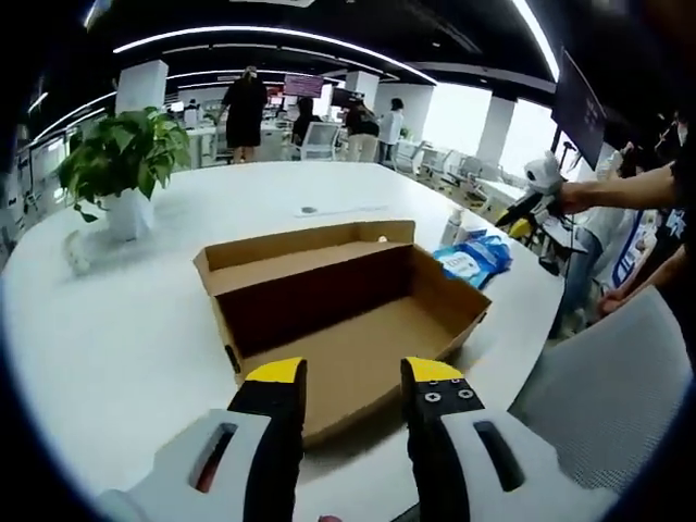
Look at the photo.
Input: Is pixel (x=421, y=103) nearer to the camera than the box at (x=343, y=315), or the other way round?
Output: The box at (x=343, y=315).
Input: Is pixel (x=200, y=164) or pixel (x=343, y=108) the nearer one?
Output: Pixel (x=200, y=164).
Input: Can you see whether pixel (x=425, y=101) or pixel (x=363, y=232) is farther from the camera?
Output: Pixel (x=425, y=101).
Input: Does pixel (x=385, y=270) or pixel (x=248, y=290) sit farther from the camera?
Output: Pixel (x=385, y=270).
